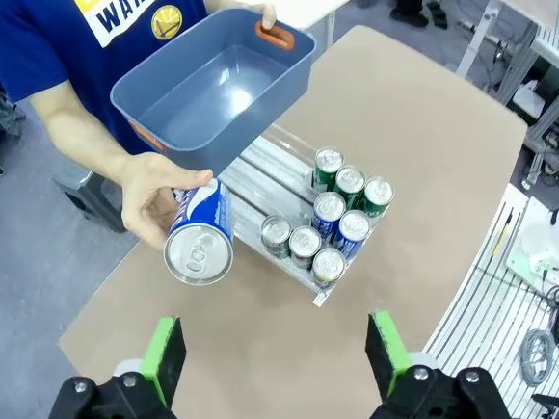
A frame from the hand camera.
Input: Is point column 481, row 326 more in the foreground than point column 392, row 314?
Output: nope
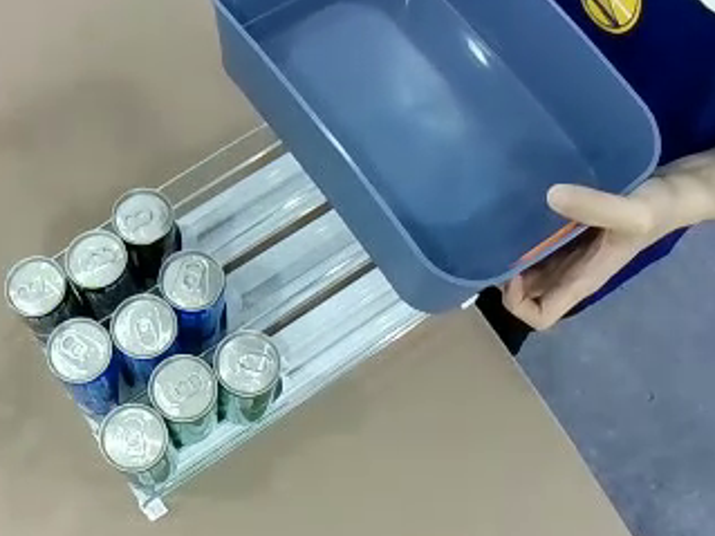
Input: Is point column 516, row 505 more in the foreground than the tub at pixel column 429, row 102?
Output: nope
